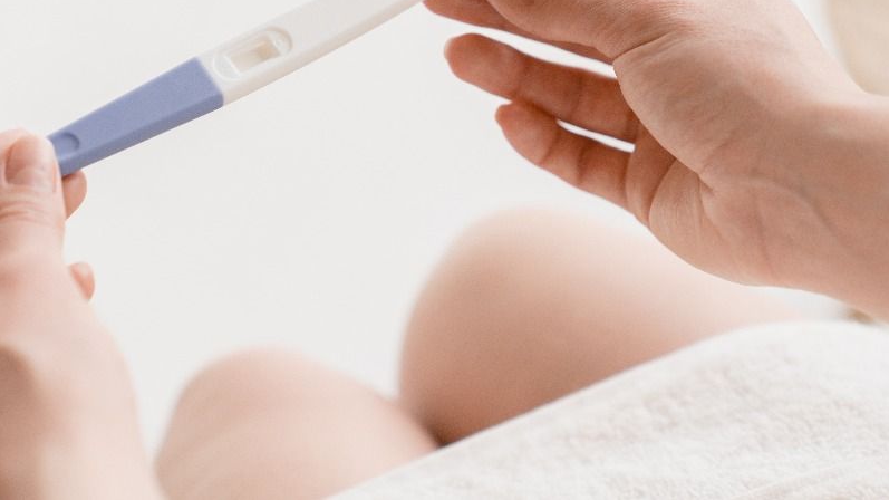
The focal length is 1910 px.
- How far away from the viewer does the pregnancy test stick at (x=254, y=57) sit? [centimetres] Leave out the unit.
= 57.4
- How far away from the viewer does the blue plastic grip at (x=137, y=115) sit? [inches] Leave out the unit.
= 21.5
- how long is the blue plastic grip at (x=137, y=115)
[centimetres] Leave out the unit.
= 4.9
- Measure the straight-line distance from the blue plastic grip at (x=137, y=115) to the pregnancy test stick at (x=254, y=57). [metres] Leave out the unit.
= 0.046
